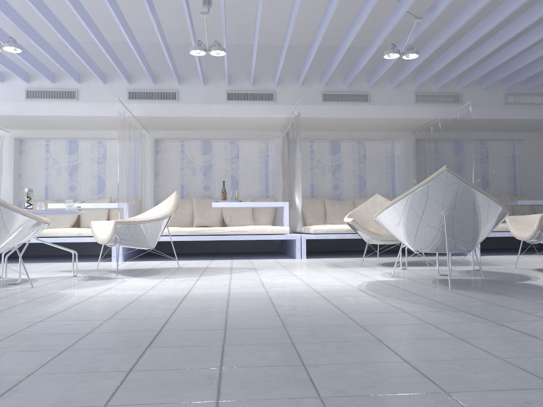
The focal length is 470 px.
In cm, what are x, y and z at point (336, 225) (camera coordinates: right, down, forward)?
(83, 29, 603)

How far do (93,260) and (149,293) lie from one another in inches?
140

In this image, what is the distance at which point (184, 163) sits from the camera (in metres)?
7.92

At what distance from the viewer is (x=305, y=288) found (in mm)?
2971

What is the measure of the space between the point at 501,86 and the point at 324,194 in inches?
126

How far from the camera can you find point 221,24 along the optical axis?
20.3ft

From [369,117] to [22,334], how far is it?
19.7 ft

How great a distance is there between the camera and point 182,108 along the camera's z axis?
6.76 metres

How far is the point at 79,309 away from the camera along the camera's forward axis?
228cm

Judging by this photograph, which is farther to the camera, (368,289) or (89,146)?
(89,146)

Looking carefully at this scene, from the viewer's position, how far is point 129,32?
513 cm

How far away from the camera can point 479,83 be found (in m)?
7.12

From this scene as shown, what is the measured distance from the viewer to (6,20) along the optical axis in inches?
237

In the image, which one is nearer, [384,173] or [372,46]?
[372,46]

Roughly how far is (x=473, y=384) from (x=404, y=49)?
5.03m

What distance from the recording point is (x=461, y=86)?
7.03 metres

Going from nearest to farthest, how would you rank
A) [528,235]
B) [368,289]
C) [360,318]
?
[360,318]
[368,289]
[528,235]

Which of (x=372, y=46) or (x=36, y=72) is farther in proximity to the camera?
(x=36, y=72)

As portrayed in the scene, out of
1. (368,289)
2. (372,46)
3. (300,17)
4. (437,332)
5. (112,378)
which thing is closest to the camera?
(112,378)

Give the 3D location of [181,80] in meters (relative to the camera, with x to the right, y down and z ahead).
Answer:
(-1.30, -1.77, 6.78)

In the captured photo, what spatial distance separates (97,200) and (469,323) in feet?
22.1

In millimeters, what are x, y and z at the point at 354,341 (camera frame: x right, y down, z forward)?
(275, 460, 1565)

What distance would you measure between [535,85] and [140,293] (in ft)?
22.7
